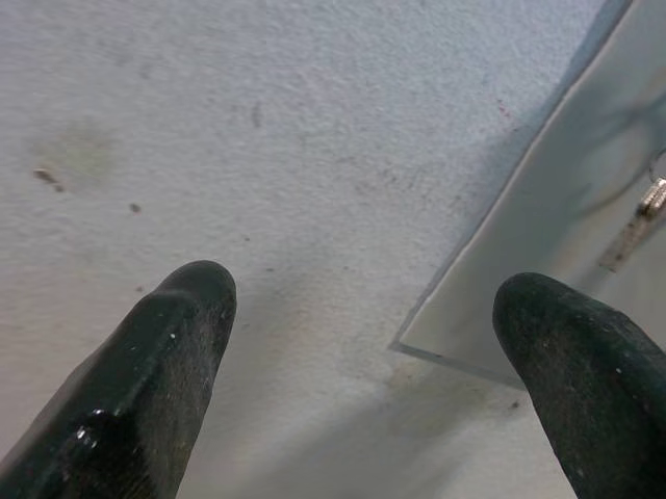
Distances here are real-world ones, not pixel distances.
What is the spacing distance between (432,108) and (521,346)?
10.5cm

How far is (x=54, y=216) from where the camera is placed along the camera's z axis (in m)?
0.155

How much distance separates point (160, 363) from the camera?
0.063 m

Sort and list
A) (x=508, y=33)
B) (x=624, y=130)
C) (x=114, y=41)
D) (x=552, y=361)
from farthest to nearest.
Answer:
(x=624, y=130), (x=508, y=33), (x=114, y=41), (x=552, y=361)

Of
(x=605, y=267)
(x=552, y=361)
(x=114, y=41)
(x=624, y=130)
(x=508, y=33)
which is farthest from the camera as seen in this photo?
(x=605, y=267)

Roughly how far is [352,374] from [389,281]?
0.191ft

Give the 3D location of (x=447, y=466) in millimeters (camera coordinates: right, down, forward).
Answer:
(71, 141, 272)

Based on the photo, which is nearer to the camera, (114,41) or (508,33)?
(114,41)

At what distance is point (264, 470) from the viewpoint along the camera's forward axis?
0.790ft

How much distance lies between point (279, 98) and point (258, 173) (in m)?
0.029

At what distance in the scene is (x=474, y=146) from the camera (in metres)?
0.173

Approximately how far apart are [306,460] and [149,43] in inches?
8.75

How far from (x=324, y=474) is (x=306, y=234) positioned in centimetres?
16.1

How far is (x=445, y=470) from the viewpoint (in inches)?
10.78

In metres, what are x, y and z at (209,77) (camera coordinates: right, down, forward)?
(-0.044, -0.059, 0.143)

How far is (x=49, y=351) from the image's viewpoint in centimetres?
18.0

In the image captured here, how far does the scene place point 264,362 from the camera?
0.204 meters

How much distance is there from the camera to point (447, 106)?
16.4 cm

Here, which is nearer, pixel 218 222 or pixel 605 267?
pixel 218 222

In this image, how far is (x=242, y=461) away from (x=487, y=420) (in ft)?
0.485

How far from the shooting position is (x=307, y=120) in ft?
0.511

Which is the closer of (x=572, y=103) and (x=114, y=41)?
(x=114, y=41)

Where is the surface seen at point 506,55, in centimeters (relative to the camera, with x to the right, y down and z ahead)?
(6.4, -7.4, 15.9)
